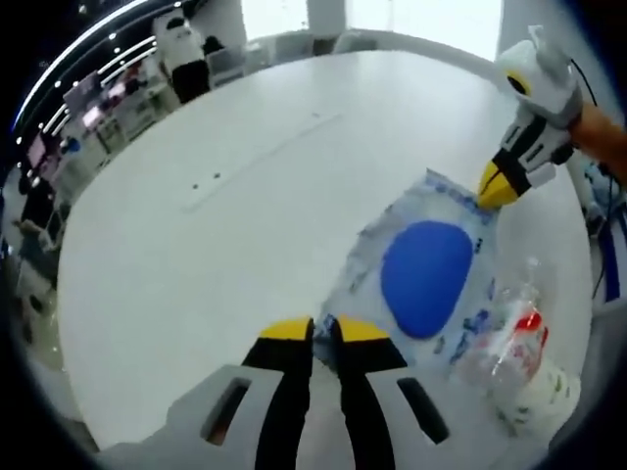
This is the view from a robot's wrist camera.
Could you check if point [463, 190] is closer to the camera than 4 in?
No
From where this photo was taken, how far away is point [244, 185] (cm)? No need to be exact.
23 cm
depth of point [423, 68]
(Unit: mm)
686 mm
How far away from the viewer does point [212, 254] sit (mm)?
182 mm
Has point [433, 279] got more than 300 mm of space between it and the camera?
No
